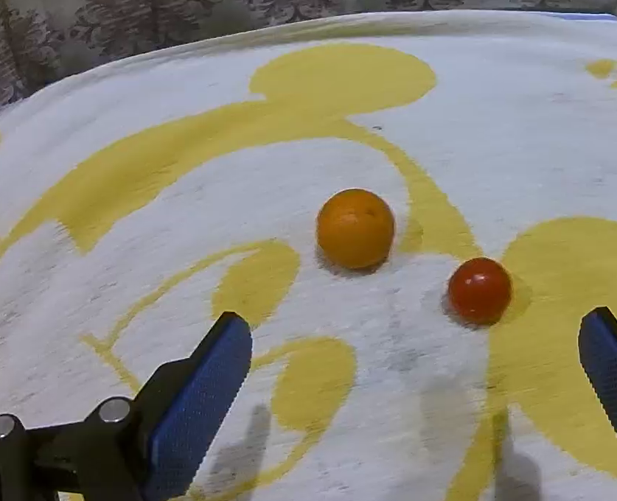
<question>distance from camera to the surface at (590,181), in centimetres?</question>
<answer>23.6</answer>
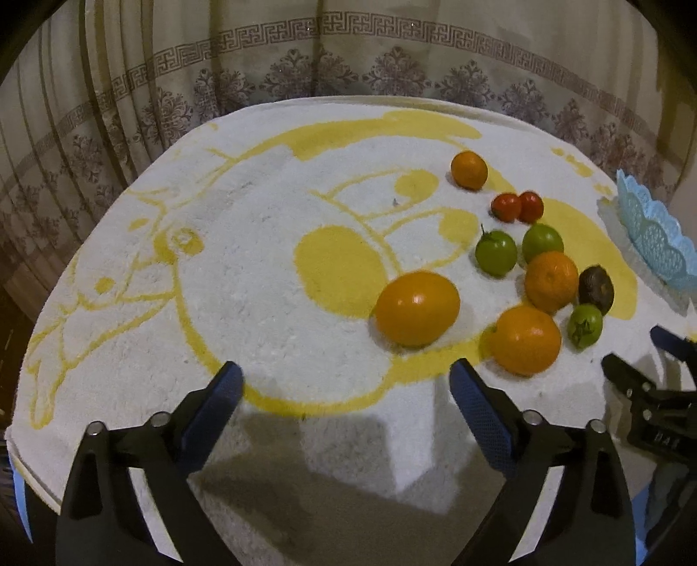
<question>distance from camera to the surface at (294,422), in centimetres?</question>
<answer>11.0</answer>
